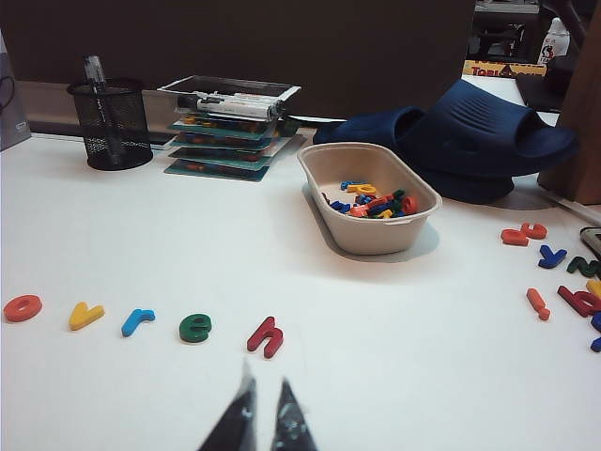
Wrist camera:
### Camera-wise, pixel 564,191 or the end dark red letter, which is closer? Reply in plain English.
Between the end dark red letter and pixel 564,191, the nearer to the camera turns out to be the end dark red letter.

